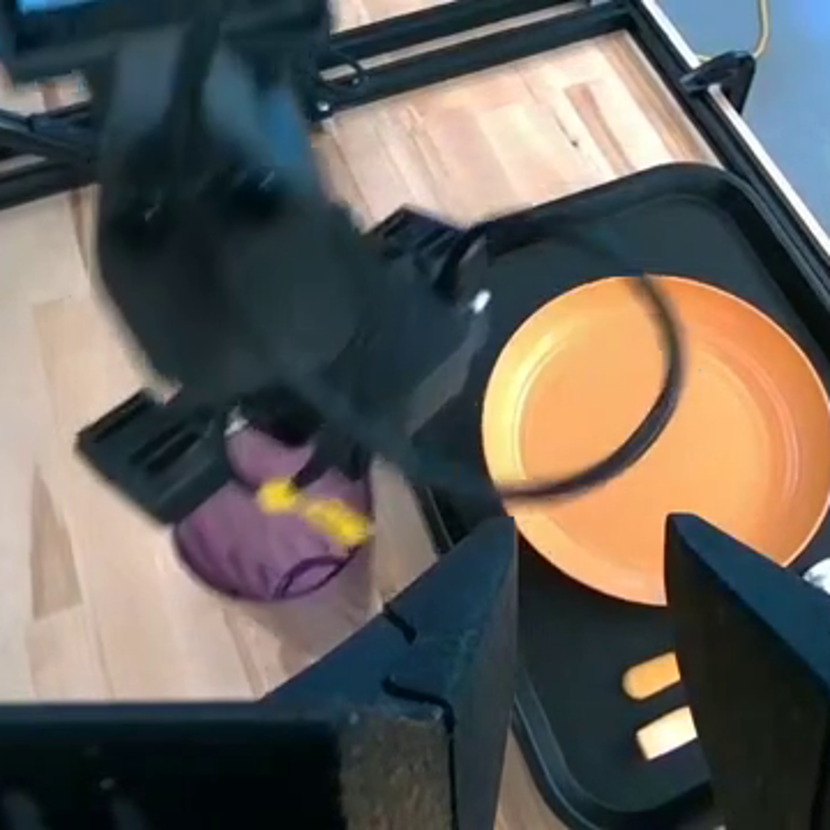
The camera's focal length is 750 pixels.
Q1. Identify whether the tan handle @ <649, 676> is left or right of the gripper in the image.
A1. right

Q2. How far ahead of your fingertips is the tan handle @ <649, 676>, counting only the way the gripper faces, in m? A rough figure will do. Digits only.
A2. 0.30

